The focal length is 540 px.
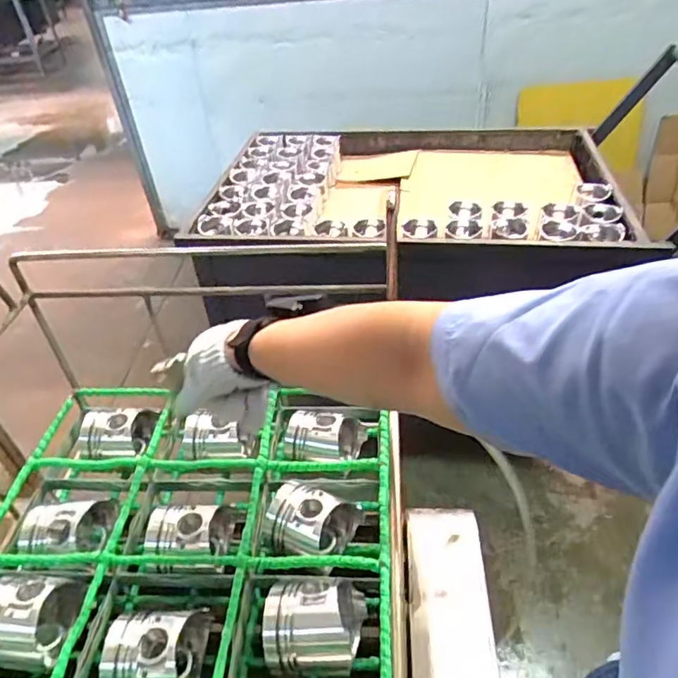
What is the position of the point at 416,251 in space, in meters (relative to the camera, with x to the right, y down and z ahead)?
(0.176, -0.200, 1.240)

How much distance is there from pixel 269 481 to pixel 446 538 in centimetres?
23.2

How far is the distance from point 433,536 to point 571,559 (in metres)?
0.868

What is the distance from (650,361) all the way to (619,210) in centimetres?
120.6

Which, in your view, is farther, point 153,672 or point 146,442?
point 146,442

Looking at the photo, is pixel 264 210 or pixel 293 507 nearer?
pixel 293 507

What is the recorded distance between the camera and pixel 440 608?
585mm

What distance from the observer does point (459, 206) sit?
4.407 feet

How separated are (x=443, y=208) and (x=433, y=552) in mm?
1198

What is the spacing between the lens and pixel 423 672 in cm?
54.6

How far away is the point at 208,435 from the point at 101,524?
17.1 centimetres

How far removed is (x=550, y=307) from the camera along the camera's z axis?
301 millimetres

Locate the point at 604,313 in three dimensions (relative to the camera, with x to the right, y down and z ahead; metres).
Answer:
(0.131, -0.013, 0.267)

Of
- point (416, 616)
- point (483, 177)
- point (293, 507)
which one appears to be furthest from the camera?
point (483, 177)

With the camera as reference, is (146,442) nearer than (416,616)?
No

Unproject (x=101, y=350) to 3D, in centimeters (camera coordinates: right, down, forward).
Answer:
(-84.8, 4.1, 193.5)

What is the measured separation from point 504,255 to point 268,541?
0.846 m

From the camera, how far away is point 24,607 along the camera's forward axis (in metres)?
0.568

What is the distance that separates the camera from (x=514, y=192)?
1735 millimetres

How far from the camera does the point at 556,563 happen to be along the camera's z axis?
52.53 inches

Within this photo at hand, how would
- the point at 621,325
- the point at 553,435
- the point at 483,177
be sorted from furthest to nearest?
the point at 483,177 → the point at 553,435 → the point at 621,325

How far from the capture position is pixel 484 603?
1.916 feet

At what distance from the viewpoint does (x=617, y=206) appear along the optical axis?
129.8 cm
